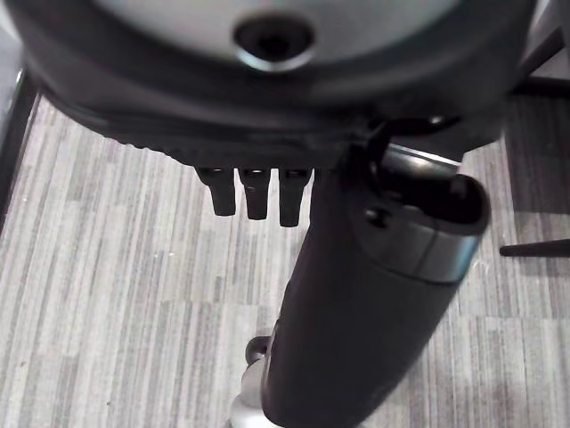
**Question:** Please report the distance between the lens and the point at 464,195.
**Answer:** about 6.7 centimeters

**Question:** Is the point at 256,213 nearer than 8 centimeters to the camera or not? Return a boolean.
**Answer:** false

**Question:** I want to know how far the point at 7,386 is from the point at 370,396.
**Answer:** about 84.1 centimeters

